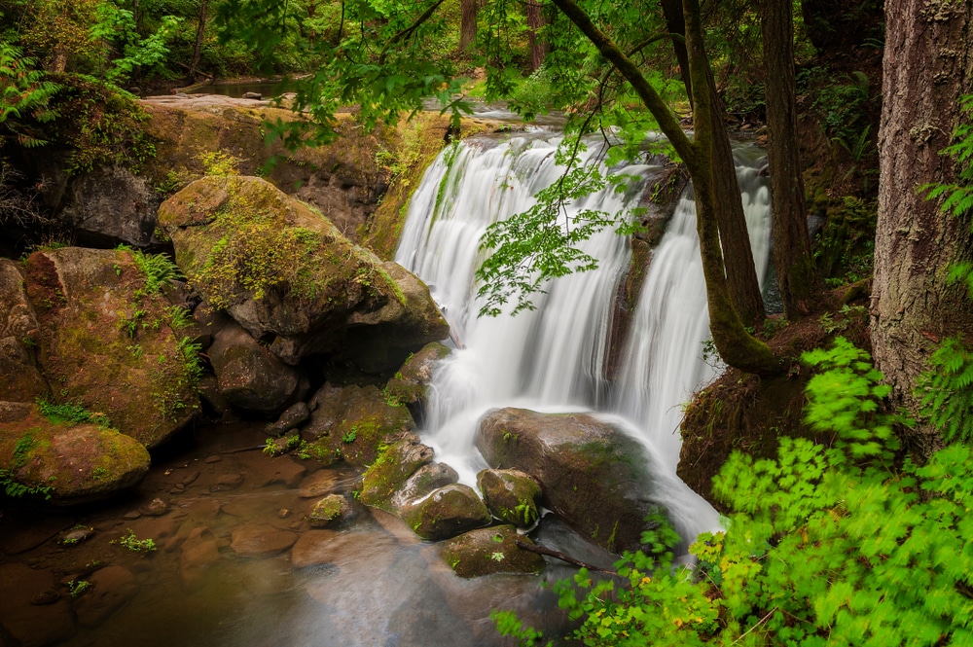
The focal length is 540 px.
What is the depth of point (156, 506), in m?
5.855
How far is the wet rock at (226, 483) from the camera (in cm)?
636.3
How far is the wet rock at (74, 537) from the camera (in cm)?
537.9
